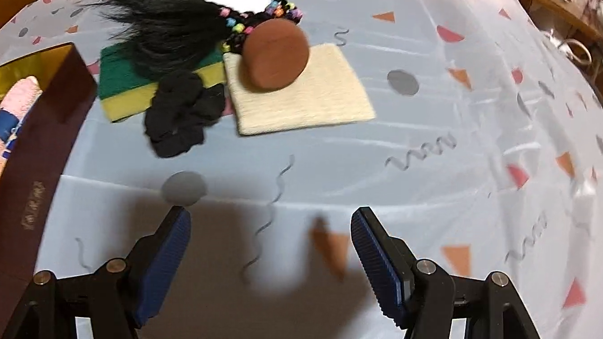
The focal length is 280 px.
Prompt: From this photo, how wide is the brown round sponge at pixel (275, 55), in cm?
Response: It measures about 4.8 cm.

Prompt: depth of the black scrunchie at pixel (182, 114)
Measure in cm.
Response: 16.8 cm.

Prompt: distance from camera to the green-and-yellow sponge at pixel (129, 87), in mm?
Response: The depth is 183 mm.

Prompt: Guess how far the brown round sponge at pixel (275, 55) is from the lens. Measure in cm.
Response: The camera is 17.4 cm from the brown round sponge at pixel (275, 55).

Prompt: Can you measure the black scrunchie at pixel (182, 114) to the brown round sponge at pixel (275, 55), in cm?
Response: Looks like 7.1 cm.

